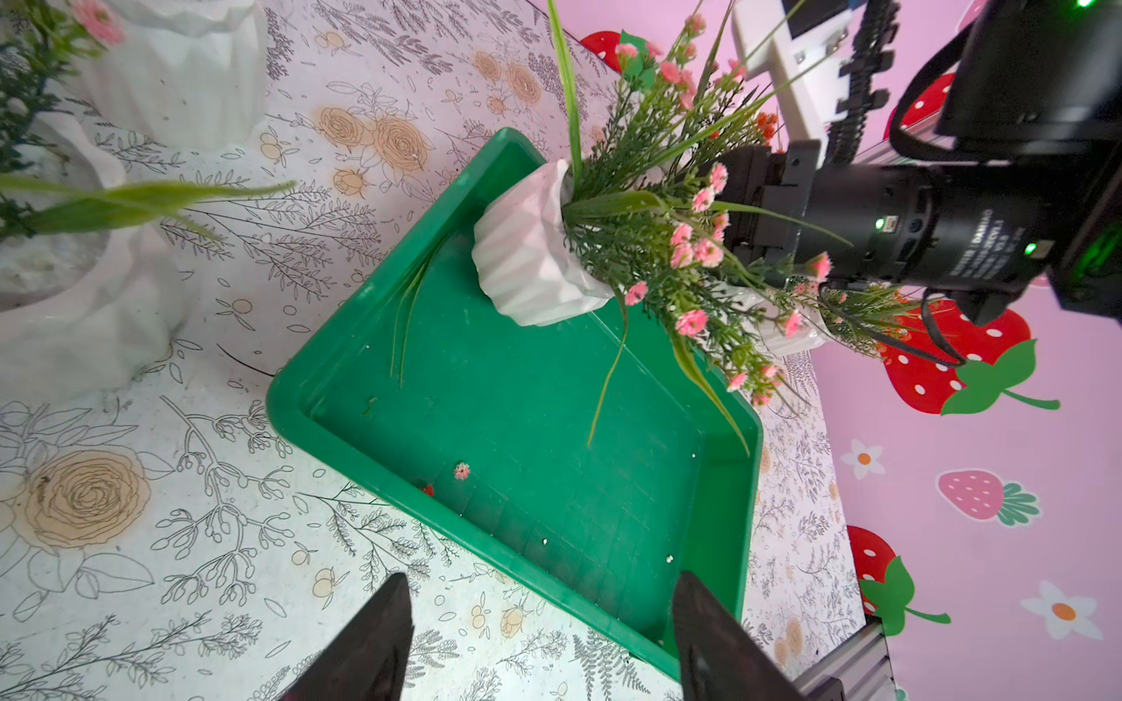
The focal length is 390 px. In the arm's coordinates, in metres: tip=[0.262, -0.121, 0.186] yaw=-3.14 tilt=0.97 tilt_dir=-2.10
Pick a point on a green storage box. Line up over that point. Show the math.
Green storage box: at (594, 521)
Going straight down, the gripper lands at: (371, 538)
Gap right in the picture ≈ 0.171 m
Gap up in the picture ≈ 0.004 m
Picture right, in the arm's axes = (cos(yaw), sin(yaw)) = (cos(-3.14), sin(-3.14)) = (-1.000, -0.002)
Picture up, in the arm's axes = (-sin(yaw), cos(yaw)) = (0.002, -1.000)
Move = gap right × picture right + gap up × picture up = 0.171 × (-1.000, -0.002) + 0.004 × (0.002, -1.000) = (-0.171, -0.004) m
Target = tip + move = (0.262, -0.121) + (-0.171, -0.004) = (0.091, -0.125) m
Length of the move = √((-0.171)² + (-0.004)²) = 0.171 m
Lined up before the move (within 0.02 m)? 0.171 ≥ 0.02, so no
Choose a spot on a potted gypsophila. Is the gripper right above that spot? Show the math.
Potted gypsophila: at (613, 222)
Going straight down, the gripper lands at: (371, 538)
Gap right in the picture ≈ 0.063 m
Gap up in the picture ≈ 0.143 m
Picture right, in the arm's axes = (cos(yaw), sin(yaw)) = (cos(-3.14), sin(-3.14)) = (-1.000, -0.002)
Picture up, in the arm's axes = (-sin(yaw), cos(yaw)) = (0.002, -1.000)
Move = gap right × picture right + gap up × picture up = 0.063 × (-1.000, -0.002) + 0.143 × (0.002, -1.000) = (-0.063, -0.143) m
Target = tip + move = (0.262, -0.121) + (-0.063, -0.143) = (0.199, -0.264) m
Length of the move = √((-0.063)² + (-0.143)²) = 0.156 m
Lined up (within 0.02 m)? 0.156 ≥ 0.02, so no
